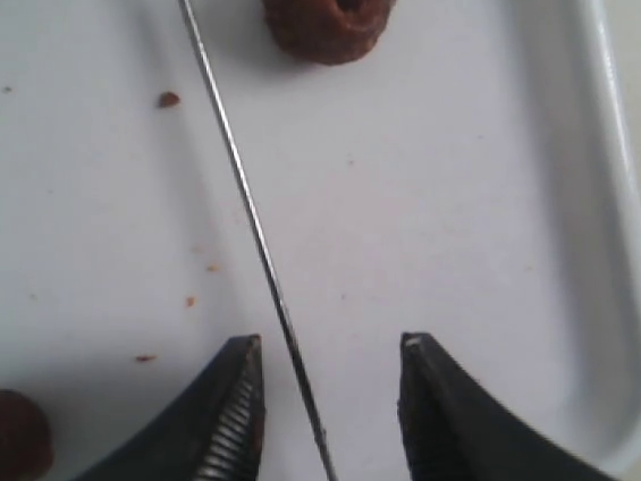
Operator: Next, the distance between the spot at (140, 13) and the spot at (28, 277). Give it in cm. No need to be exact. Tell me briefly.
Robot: Close to 7cm.
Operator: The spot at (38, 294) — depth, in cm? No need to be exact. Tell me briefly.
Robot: The depth is 13cm.
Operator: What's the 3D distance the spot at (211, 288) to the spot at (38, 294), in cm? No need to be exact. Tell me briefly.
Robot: About 4cm apart.
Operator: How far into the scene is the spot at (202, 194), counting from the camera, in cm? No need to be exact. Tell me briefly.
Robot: Approximately 13cm.
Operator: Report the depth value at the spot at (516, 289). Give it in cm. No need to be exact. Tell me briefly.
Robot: Roughly 15cm from the viewpoint.
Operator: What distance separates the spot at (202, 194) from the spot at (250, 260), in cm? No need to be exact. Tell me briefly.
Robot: Roughly 2cm.
